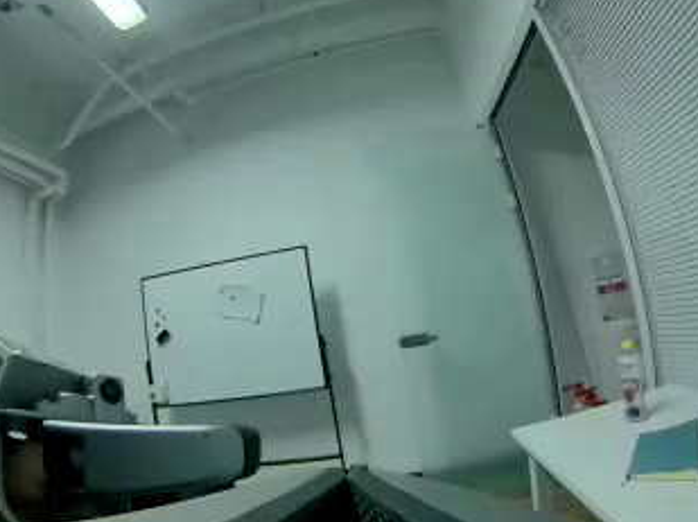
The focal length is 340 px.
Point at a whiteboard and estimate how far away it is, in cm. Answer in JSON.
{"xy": [227, 328], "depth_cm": 206.5}
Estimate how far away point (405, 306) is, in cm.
204.3
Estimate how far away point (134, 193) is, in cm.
255.7
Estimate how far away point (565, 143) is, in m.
2.293
